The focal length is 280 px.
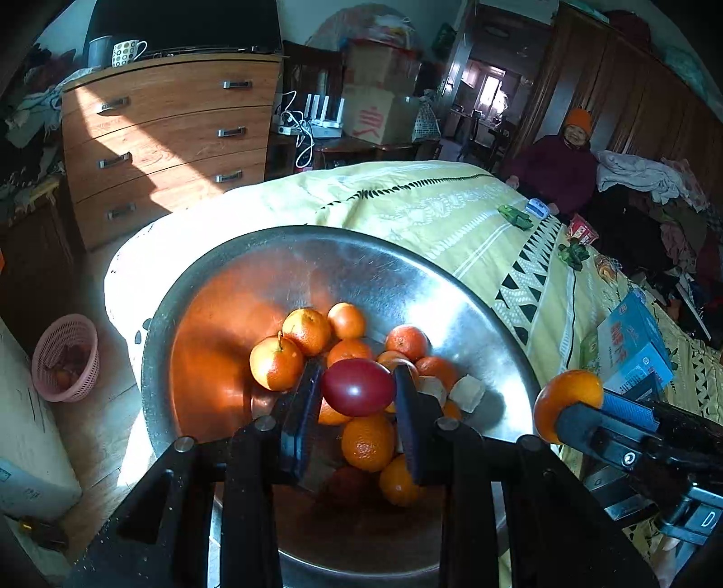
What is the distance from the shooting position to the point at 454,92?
178.7cm

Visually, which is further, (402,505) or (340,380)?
(402,505)

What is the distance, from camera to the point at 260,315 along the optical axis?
21.7cm

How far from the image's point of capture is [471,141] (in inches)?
143.43

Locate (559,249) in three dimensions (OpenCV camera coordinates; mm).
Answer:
(626, -166, 706)

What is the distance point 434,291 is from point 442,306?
0.056ft

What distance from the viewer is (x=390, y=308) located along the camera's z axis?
0.280 meters

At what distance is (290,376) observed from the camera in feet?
0.617

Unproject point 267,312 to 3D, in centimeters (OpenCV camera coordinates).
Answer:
(-7.8, 0.8, 22.4)

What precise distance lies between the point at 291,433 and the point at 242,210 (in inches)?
14.70

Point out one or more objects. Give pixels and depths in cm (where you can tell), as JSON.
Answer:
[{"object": "blue box", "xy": [633, 343]}, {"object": "pink basket", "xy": [68, 357]}, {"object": "yellow patterned cover", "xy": [452, 212], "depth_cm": 57.4}, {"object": "wooden dresser", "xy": [166, 135], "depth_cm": 59.2}, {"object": "red fruit", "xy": [357, 387], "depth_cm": 9.4}, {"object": "metal bowl", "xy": [406, 281], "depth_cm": 27.8}]

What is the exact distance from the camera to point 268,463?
6.3 cm

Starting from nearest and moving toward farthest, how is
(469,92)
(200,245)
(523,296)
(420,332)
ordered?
(420,332) < (200,245) < (523,296) < (469,92)

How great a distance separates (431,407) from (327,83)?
1.740m

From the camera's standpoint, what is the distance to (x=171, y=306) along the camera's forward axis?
13.2 centimetres

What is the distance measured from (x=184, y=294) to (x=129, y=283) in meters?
0.209

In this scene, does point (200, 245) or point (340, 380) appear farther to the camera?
point (200, 245)

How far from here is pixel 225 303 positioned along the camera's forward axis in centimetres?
18.1
